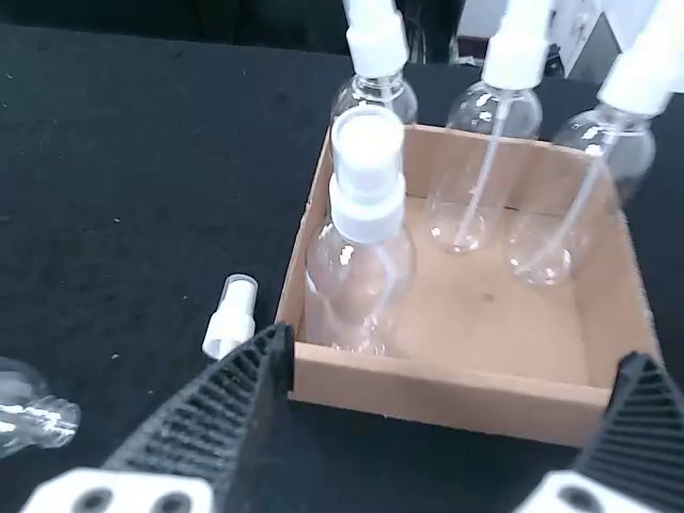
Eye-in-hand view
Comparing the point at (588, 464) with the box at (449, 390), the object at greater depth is the box at (449, 390).
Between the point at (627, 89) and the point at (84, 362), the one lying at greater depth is the point at (84, 362).
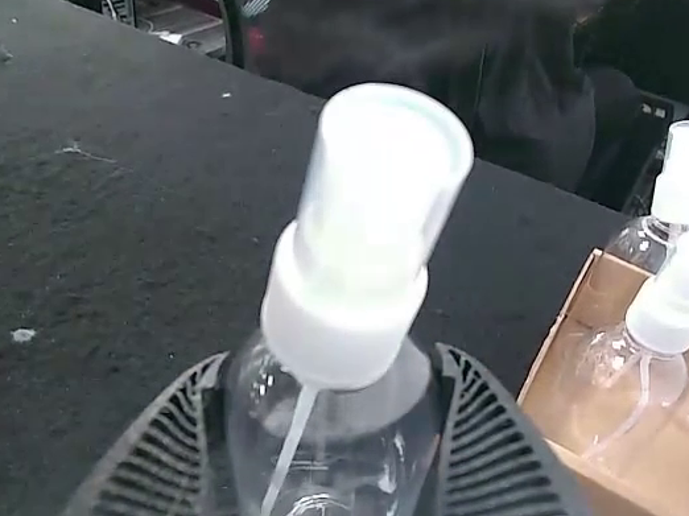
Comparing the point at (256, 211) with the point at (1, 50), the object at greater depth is the point at (1, 50).
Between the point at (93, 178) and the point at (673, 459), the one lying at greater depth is the point at (93, 178).
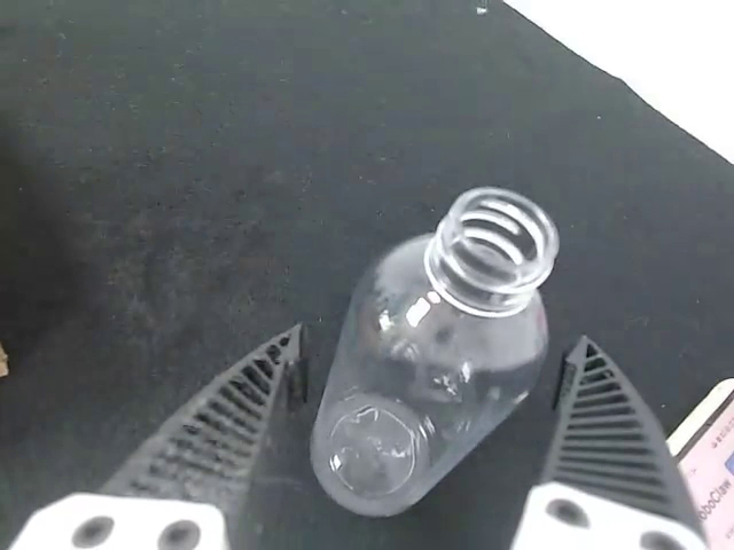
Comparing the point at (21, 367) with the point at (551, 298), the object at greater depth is the point at (551, 298).
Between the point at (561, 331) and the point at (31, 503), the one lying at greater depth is the point at (561, 331).
